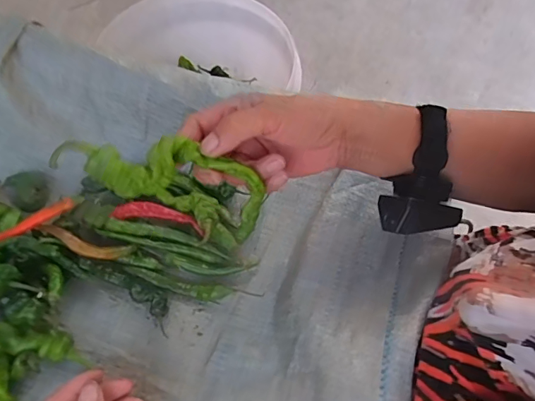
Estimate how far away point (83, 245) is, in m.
0.406
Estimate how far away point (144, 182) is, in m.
0.303
